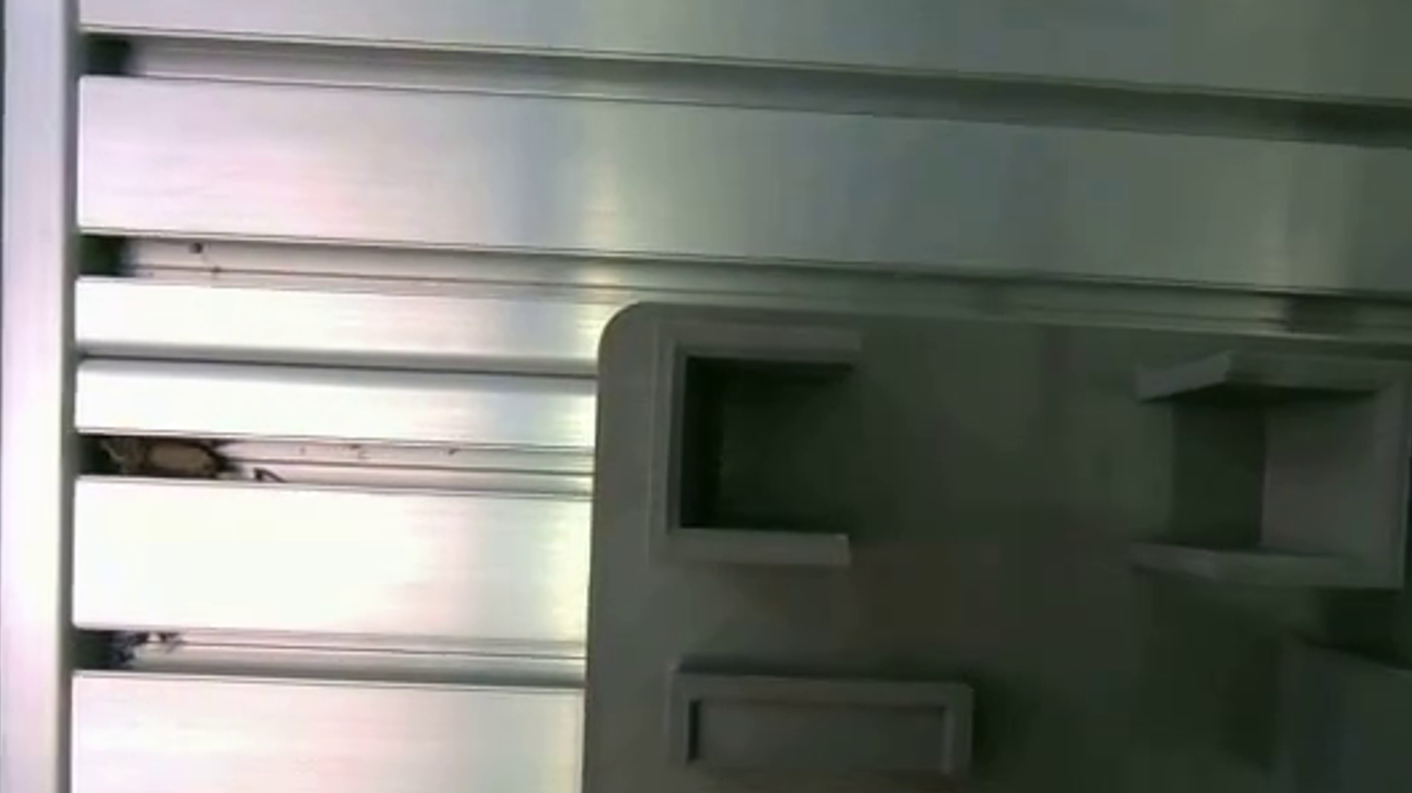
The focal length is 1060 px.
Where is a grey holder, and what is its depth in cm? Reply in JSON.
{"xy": [1287, 444], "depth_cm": 20.3}
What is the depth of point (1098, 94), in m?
0.215
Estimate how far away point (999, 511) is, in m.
0.211
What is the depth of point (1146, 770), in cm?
21.5
